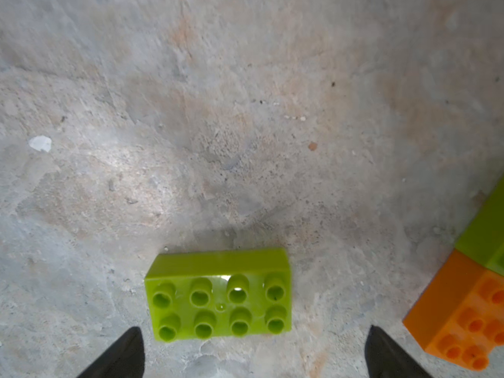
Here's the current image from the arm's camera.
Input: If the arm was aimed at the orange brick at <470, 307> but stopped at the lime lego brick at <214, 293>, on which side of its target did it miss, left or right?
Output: left
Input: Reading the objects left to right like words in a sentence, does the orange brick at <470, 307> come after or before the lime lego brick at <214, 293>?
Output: after
